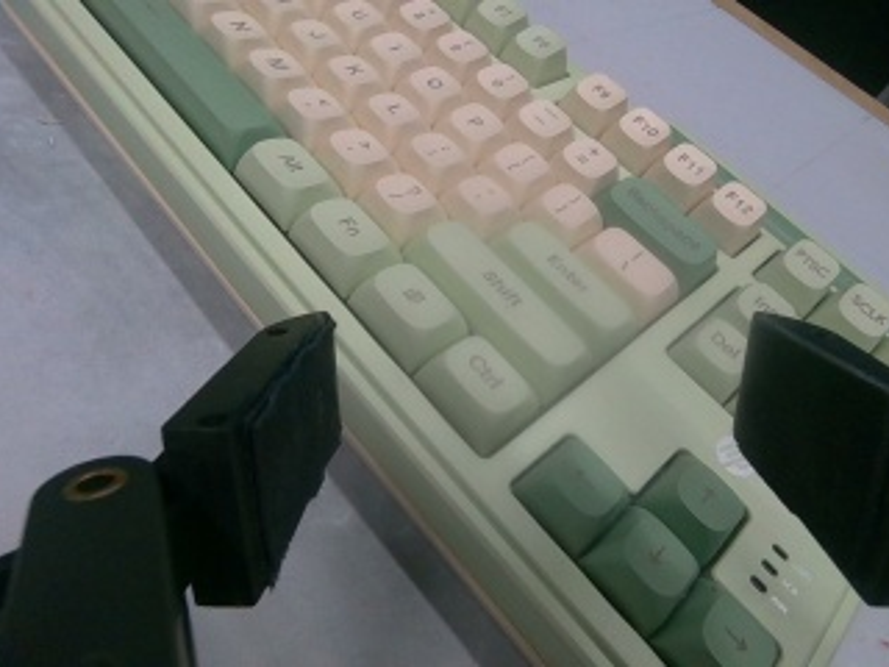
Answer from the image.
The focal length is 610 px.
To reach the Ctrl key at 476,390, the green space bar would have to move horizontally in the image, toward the right.
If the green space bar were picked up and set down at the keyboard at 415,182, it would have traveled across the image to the right.
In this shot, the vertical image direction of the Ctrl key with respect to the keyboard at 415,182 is down.
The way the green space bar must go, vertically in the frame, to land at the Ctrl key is down.
